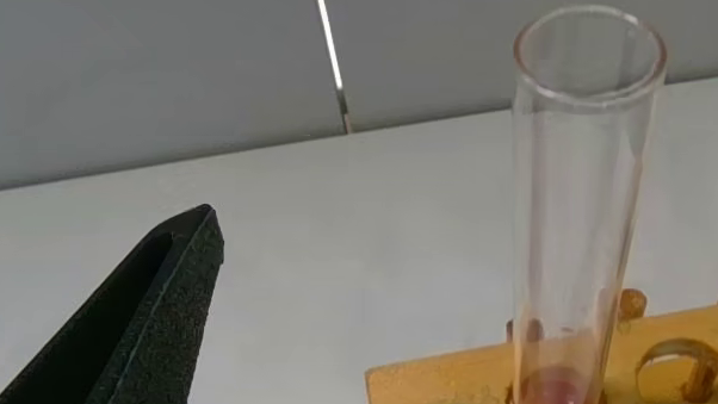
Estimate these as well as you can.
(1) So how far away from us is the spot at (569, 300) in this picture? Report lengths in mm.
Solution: 123mm
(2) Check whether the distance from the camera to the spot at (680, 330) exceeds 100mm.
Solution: Yep
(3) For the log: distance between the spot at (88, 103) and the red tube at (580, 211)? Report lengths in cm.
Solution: 29.6cm
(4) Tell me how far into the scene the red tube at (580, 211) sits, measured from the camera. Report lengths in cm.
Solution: 10.7cm
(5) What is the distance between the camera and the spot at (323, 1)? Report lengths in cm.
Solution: 32.9cm
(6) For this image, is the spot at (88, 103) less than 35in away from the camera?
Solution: Yep
